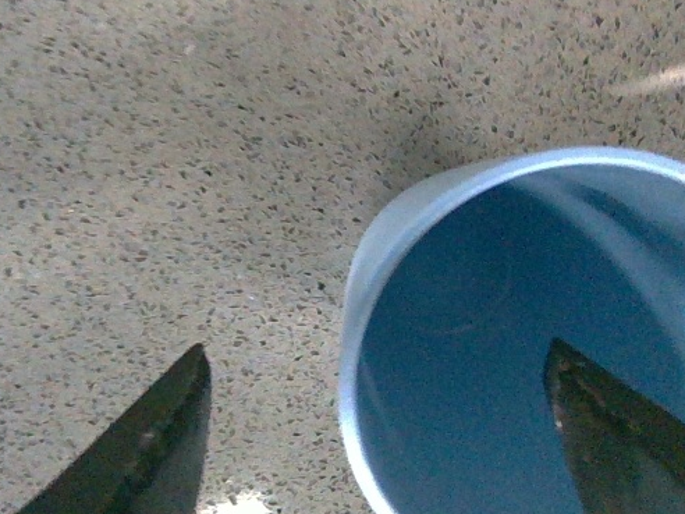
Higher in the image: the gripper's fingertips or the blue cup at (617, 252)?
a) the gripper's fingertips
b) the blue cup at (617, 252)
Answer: b
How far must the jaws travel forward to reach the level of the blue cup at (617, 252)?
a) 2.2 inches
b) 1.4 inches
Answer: b
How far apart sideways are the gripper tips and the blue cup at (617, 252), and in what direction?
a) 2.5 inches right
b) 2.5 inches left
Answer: a
